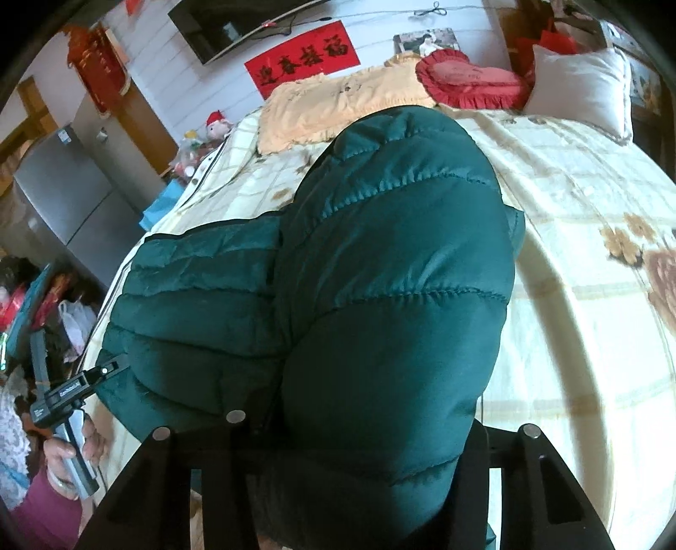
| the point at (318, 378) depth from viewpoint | 8.1cm |
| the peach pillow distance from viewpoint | 69.2cm |
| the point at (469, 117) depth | 40.9cm |
